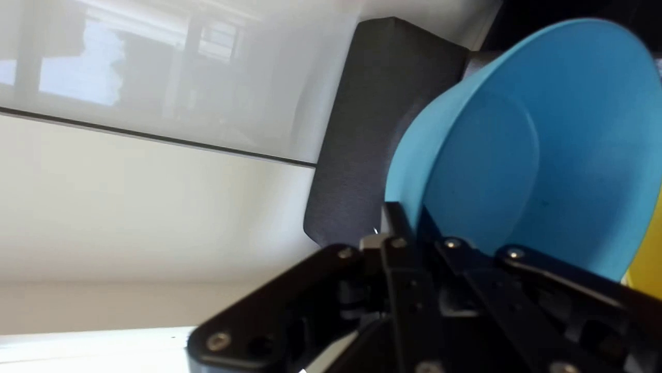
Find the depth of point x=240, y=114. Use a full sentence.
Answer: The camera is separated from point x=240, y=114 by 1.4 metres.
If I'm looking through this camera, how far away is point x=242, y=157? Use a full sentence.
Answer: Point x=242, y=157 is at a depth of 1.4 metres.
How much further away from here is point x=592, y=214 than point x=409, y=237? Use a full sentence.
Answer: With point x=409, y=237 set to zero depth, point x=592, y=214 sits at 0.1 metres.
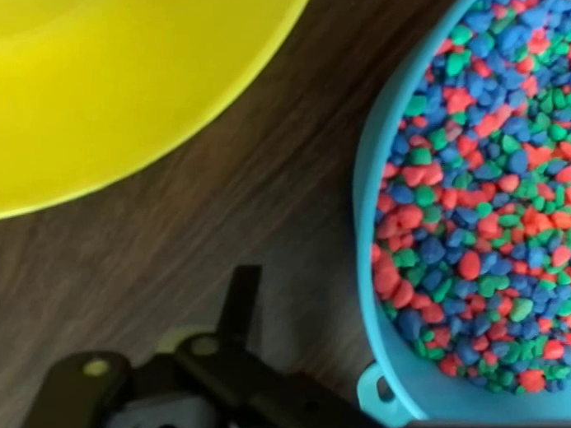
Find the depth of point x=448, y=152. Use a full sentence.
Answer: The camera is separated from point x=448, y=152 by 0.2 metres.
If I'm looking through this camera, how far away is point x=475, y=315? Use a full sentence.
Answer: Point x=475, y=315 is at a depth of 0.2 metres.
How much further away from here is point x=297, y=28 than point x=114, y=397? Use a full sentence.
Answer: With point x=114, y=397 set to zero depth, point x=297, y=28 sits at 0.1 metres.
